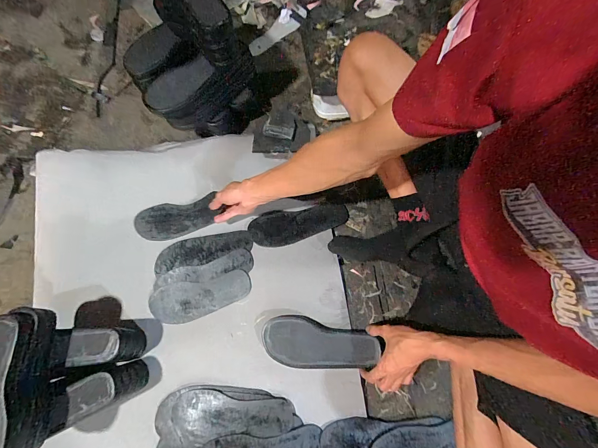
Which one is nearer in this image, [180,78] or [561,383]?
[561,383]

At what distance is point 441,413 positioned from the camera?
0.607 metres

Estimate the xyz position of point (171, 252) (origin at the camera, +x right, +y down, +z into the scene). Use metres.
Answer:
(-0.314, 0.069, 0.727)

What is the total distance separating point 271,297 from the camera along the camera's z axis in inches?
26.41

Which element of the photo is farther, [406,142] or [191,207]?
[191,207]

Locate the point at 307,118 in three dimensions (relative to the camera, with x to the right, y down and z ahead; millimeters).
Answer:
(24, -295, 821)

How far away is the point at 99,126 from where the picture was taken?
34.16 inches

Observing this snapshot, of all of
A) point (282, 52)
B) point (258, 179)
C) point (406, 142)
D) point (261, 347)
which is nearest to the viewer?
point (406, 142)

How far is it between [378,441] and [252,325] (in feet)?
1.136

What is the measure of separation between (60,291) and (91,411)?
0.922 feet

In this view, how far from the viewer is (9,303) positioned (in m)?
0.724

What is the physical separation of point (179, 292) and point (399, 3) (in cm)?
109.5

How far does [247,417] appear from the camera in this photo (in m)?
0.610

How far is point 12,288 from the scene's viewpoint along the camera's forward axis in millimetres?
734

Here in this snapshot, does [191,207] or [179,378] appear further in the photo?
[191,207]

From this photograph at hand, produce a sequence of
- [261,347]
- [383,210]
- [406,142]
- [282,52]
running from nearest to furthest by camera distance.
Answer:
[406,142]
[261,347]
[383,210]
[282,52]

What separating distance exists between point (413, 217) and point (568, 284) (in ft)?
1.099

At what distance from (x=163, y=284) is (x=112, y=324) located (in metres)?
0.142

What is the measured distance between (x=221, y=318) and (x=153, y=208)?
1.078 feet

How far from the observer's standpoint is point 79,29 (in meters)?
0.887

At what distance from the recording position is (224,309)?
2.219 ft

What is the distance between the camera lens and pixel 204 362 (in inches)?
25.79

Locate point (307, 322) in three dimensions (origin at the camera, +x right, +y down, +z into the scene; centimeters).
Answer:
(1.8, 21.1, 63.5)
